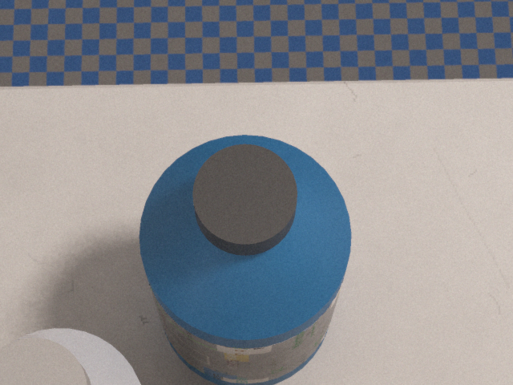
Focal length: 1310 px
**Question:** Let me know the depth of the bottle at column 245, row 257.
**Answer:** Depth: 15.2 in.

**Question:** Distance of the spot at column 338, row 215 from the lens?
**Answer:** About 16.3 in.

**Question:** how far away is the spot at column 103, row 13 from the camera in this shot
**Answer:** About 57.3 in.

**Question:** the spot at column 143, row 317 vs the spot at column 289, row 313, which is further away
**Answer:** The more distant is the spot at column 143, row 317.

